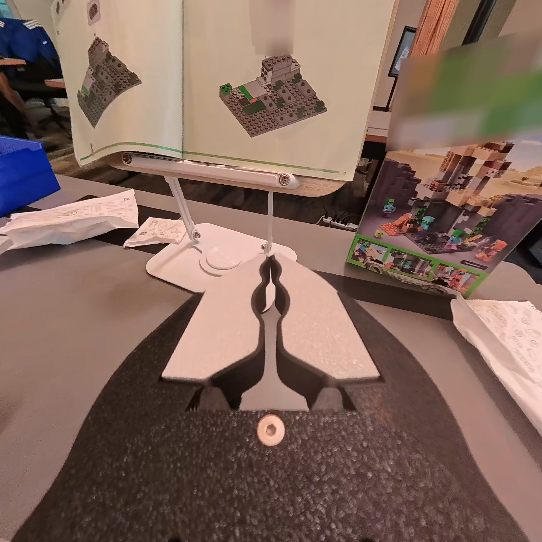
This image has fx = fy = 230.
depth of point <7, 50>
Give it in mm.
2633 millimeters
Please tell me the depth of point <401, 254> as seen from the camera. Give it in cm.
36 centimeters
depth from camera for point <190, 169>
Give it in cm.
26 centimeters
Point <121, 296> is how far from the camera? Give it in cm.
34 centimeters
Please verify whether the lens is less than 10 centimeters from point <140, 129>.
No
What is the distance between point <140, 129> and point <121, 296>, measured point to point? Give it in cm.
23 centimeters
